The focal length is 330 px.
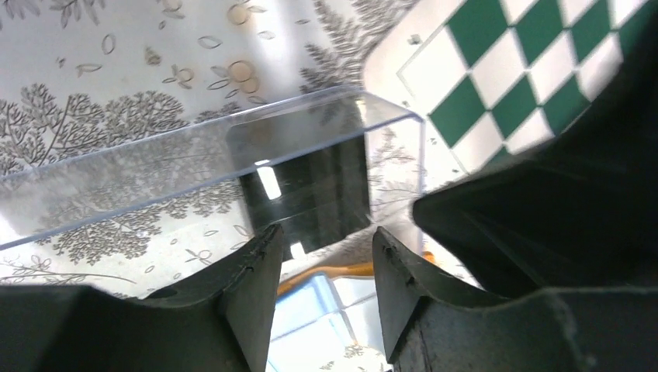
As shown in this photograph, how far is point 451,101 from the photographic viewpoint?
0.695ft

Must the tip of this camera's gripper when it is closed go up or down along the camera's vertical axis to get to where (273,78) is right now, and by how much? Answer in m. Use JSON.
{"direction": "up", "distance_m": 0.073}

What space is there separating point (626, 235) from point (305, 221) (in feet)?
0.532

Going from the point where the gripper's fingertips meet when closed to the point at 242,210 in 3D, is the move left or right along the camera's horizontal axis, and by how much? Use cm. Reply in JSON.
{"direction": "left", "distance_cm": 4.8}

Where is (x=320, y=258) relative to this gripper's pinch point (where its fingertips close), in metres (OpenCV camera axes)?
(-0.005, 0.029, 0.082)

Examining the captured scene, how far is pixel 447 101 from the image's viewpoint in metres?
0.211

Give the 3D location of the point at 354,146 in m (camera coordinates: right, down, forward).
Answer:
(0.015, -0.026, 0.200)

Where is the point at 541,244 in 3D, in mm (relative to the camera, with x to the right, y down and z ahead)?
(65, 17, 102)

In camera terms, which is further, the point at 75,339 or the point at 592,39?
the point at 592,39

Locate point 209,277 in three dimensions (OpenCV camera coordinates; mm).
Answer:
(-31, 23, 85)

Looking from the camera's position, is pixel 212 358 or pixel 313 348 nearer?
pixel 212 358

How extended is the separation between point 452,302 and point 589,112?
46mm

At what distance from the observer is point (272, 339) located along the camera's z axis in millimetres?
252

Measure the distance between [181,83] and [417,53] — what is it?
0.125 meters

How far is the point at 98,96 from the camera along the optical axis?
0.453 ft

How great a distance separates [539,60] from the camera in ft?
0.740

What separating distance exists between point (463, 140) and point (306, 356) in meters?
0.213

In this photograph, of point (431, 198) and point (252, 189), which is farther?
point (252, 189)

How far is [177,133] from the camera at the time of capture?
0.157 meters

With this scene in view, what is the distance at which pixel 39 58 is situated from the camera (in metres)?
0.125

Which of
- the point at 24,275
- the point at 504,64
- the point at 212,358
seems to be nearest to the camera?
the point at 212,358

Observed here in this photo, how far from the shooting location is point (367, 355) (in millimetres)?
317

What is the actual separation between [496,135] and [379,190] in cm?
9.9

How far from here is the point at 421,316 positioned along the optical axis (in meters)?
0.070

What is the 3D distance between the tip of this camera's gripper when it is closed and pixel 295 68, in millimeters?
82

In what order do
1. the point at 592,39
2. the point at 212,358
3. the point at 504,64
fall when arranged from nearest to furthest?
the point at 212,358 → the point at 504,64 → the point at 592,39

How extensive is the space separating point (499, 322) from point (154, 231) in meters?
0.174
